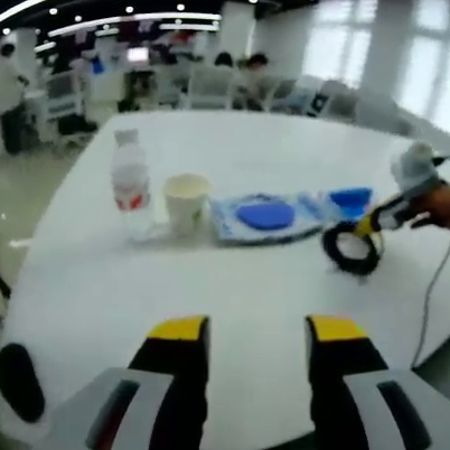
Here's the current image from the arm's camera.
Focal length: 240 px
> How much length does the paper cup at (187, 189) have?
About 3.8 in.
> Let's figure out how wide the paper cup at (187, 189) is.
About 2.1 in.
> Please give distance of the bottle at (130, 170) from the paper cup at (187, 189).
About 3.8 in.
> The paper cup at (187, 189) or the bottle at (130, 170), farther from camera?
The paper cup.
